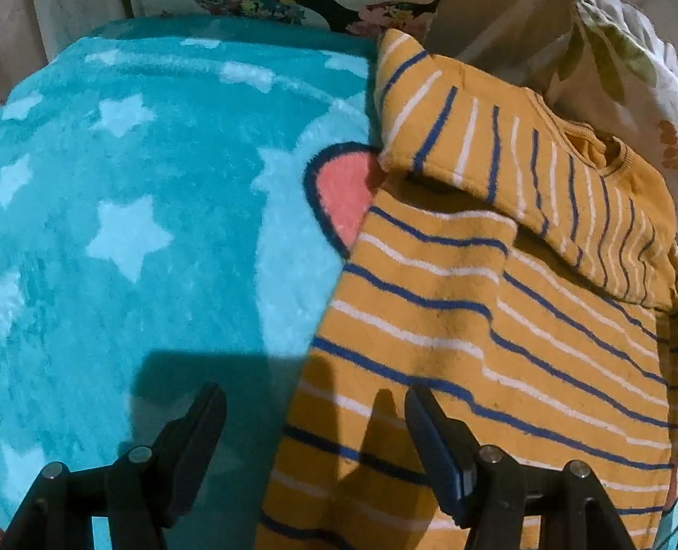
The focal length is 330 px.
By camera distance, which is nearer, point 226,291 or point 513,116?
point 226,291

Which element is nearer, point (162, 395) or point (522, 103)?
point (162, 395)

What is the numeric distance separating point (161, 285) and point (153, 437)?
7.6 centimetres

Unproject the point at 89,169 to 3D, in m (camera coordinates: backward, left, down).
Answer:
(-0.168, 0.168, -0.078)

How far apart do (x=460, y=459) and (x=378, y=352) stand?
82mm

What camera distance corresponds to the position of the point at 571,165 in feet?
0.75

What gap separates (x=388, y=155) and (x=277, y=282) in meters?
0.09

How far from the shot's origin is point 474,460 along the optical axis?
0.07 metres

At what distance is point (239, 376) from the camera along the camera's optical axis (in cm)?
14.1

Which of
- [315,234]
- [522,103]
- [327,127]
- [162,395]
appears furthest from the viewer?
[522,103]

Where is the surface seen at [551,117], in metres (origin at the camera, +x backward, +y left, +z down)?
(-0.269, -0.231, -0.175)

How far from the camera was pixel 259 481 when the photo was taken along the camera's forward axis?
4.86 inches

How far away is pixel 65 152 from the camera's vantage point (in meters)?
0.17

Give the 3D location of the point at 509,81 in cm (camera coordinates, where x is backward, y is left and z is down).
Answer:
(-30.7, -20.8, -23.8)

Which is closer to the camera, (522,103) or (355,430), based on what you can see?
(355,430)

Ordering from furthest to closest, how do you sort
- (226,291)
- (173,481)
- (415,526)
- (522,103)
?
(522,103), (226,291), (415,526), (173,481)

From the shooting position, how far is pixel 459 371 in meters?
0.14

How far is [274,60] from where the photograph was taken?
238 millimetres

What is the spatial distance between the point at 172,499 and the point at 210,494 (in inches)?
3.24

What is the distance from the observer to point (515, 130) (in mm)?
224

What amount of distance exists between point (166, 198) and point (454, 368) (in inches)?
7.04

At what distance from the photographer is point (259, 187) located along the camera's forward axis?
7.18 inches

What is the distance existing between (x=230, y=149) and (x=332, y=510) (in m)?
0.21
